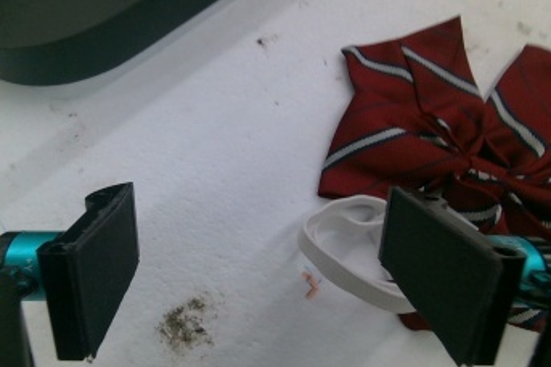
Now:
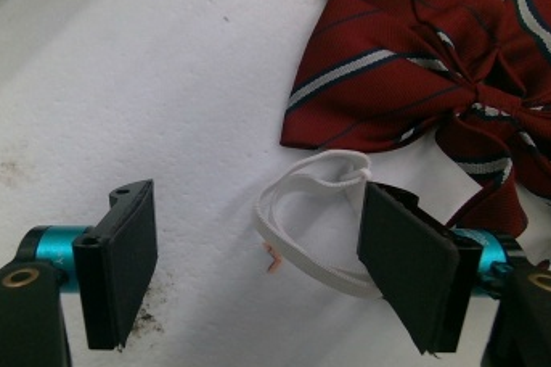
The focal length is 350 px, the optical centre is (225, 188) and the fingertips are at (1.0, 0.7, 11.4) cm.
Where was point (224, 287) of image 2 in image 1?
[268, 308]
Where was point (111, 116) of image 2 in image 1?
[184, 166]
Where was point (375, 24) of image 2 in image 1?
[390, 111]
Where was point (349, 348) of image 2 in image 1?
out of view
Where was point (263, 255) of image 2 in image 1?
[302, 283]
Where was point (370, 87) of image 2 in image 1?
[388, 154]
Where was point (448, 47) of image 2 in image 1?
[447, 130]
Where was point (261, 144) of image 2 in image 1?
[301, 194]
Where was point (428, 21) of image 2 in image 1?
[430, 113]
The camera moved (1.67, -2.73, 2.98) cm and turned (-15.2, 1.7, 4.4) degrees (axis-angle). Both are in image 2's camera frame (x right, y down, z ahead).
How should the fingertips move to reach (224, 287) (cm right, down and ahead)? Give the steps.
Same point in image 1: (268, 308)
Lens distortion: small
Without the rotation = (268, 308) rotated by (15.2, -1.7, -4.4) degrees = (261, 208)
Disparity in y = 208 - 287 = -79 px
Pixels from centre = 208 - 188 = 20 px
Depth = (focal length × move down - pixels from centre × move ahead) / disparity = (350 × (-2.73) - 20 × 2.98) / (-79) = (-955.5 - 59.6) / (-79) = -1015.1 / (-79) = 12.8 cm
Right of the camera = (x - centre x) × depth / focal length = (224 - 225) × 12.8 / 350 = 0.0 cm
Down from the camera = (y - centre y) × depth / focal length = (287 - 188) × 12.8 / 350 = 3.6 cm
From the fingertips = (right, down, depth) - fingertips = (0.0, 3.6, 12.8) - (1.0, 0.7, 11.4) = (-1.0, 2.9, 1.4) cm
Between the fingers? no
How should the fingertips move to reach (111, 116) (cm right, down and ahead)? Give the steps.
Same point in image 1: (184, 166)
Lens distortion: small
Without the rotation = (184, 166) rotated by (15.2, -1.7, -4.4) degrees = (166, 73)
Disparity in x = 166 - 111 = 55 px
Pixels from centre = 166 - 225 = -59 px
Depth = (focal length × move right - pixels from centre × move ahead) / disparity = (350 × 1.67 - (-59) × 2.98) / 55 = (584.5 - (-175.82)) / 55 = 760.32 / 55 = 13.8 cm
Right of the camera = (x - centre x) × depth / focal length = (111 - 225) × 13.8 / 350 = -4.5 cm
Down from the camera = (y - centre y) × depth / focal length = (116 - 188) × 13.8 / 350 = -2.8 cm
From the fingertips = (right, down, depth) - fingertips = (-4.5, -2.8, 13.8) - (1.0, 0.7, 11.4) = (-5.5, -3.5, 2.4) cm
Between the fingers? no
